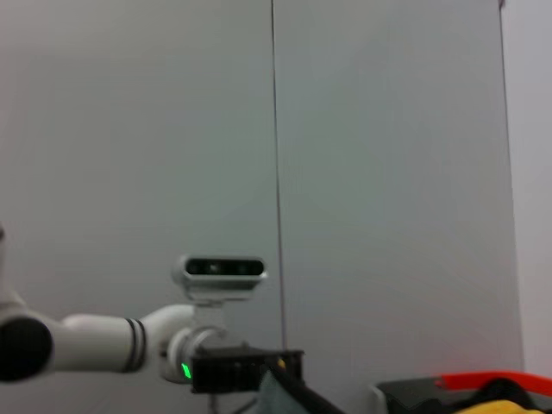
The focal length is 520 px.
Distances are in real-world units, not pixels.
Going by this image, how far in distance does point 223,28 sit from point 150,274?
37.9 centimetres

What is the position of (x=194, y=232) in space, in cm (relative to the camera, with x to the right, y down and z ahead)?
(-12.6, 3.5, 75.2)

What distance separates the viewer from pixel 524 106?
2.816ft

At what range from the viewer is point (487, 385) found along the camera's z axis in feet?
2.453

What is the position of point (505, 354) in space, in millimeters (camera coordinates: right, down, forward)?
(354, 230, 833)

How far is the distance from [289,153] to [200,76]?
0.173 m

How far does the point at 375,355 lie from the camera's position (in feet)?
2.593

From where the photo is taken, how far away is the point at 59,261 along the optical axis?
28.02 inches

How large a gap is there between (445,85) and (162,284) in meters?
0.545

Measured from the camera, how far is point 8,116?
2.348 ft

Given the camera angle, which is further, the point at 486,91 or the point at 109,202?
the point at 486,91

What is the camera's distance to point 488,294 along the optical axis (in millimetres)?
838

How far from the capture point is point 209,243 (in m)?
0.755

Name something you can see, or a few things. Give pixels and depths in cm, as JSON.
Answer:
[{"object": "storage box", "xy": [413, 396], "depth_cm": 72.0}]

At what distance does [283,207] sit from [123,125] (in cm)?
25.8

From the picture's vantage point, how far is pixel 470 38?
2.868ft

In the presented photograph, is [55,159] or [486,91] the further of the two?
[486,91]
